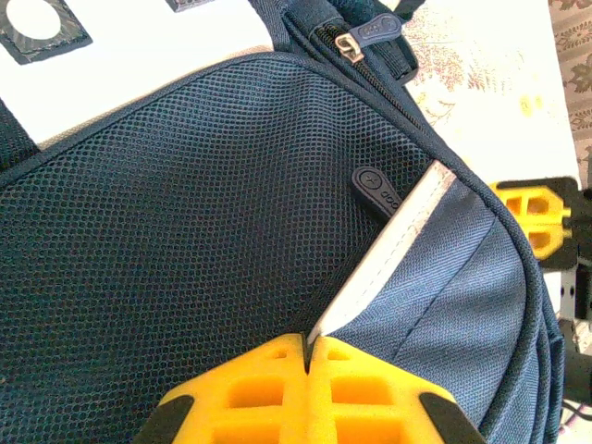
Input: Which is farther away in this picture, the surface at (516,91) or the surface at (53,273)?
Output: the surface at (516,91)
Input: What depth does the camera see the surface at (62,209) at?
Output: 108 mm
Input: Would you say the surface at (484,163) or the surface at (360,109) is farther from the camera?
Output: the surface at (484,163)
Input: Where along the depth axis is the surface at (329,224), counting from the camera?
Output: 125 mm
